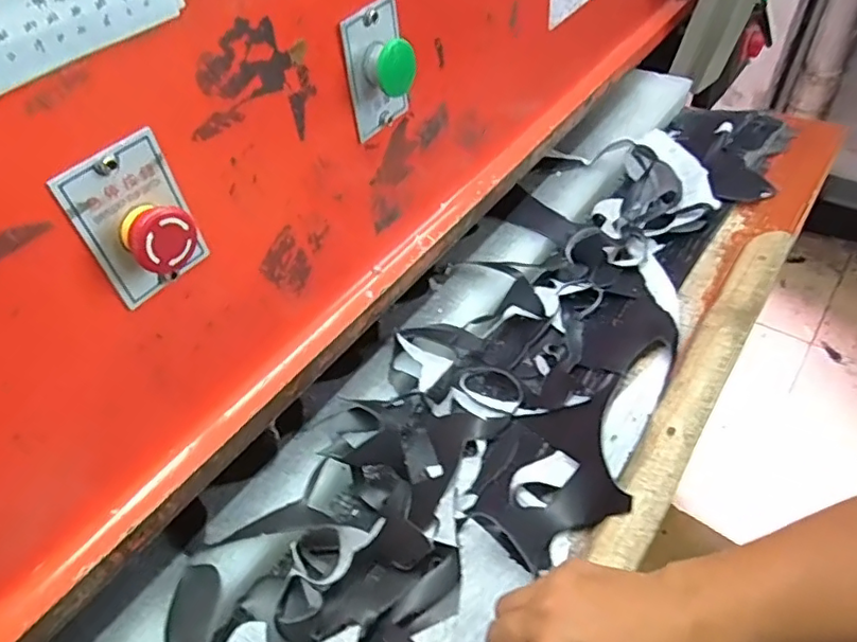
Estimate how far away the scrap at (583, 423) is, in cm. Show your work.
Edge pixels: (670, 318), (506, 548)
Physical span: about 24.7 cm
Span in pixels = sqrt((670 - 506)^2 + (548 - 318)^2) = 282 px
Focal length: about 600 px
Distance from the camera = focal length * physical span / span in pixels = 600 * 24.7 / 282 = 52.6 cm
